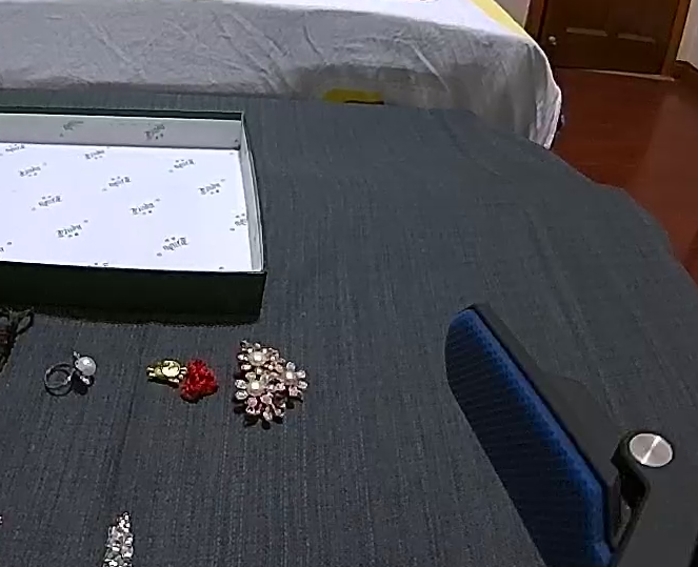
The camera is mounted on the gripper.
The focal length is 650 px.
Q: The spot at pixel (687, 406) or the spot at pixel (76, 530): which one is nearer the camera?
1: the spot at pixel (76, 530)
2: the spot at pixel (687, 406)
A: 1
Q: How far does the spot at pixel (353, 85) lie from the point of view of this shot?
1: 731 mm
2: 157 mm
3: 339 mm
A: 1
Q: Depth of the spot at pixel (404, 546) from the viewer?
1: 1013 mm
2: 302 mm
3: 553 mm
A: 2
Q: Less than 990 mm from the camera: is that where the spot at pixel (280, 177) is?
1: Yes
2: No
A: 1
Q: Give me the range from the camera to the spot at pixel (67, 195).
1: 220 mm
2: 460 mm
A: 2
